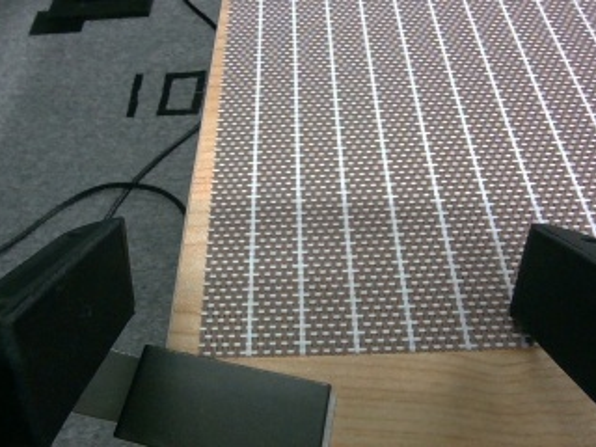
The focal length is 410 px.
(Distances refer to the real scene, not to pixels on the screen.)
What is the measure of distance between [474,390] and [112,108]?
1.05 metres

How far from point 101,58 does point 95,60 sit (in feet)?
0.05

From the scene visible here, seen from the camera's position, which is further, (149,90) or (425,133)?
(149,90)

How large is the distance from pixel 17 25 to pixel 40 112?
15.70 inches

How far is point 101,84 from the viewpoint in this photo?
101.1 cm

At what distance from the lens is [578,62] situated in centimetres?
13.6

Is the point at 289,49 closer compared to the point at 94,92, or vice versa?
the point at 289,49

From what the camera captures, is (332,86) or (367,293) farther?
(332,86)

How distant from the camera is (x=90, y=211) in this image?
83.9 centimetres

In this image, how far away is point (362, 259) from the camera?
0.11 m

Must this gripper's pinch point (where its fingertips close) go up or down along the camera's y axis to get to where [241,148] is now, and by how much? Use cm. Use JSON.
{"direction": "up", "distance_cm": 3.1}

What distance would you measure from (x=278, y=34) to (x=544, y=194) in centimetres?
10.5

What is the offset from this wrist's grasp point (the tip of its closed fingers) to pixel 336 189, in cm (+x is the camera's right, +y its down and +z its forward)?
(0.5, -1.8, 0.5)

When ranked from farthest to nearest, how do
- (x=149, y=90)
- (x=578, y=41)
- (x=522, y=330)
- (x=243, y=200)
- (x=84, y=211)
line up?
(x=149, y=90), (x=84, y=211), (x=578, y=41), (x=243, y=200), (x=522, y=330)

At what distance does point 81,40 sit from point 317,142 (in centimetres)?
125.0

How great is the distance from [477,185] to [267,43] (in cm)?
9.0

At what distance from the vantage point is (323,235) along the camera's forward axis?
11.2cm

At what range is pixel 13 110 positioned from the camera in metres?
0.99

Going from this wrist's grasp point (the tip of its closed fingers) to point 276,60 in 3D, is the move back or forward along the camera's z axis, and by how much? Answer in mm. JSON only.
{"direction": "forward", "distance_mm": 31}

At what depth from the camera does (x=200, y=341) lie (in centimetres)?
10.0

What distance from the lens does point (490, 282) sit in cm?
10.3

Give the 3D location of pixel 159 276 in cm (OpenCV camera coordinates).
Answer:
(-26.2, 10.0, 75.3)

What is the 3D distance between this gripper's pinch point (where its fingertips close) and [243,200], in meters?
0.03

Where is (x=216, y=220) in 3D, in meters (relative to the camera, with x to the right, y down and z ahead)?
(-0.023, -0.001, 0.116)

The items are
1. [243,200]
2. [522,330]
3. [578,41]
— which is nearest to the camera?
[522,330]

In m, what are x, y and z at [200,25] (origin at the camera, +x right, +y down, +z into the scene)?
(-0.270, -0.546, 1.101)

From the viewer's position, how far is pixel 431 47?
143 mm
